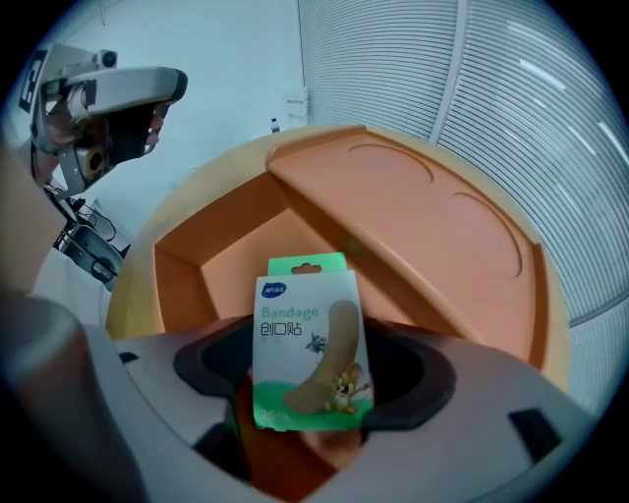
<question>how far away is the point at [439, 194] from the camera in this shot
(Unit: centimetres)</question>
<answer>about 9 cm</answer>
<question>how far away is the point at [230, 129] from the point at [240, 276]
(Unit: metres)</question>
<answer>about 1.60 m</answer>
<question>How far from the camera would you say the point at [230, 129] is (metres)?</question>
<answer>about 1.03 m</answer>
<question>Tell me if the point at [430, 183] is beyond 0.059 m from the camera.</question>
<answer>yes</answer>
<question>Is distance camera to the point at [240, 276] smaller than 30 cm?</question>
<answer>yes</answer>
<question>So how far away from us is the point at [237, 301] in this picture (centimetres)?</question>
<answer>about 12 cm</answer>
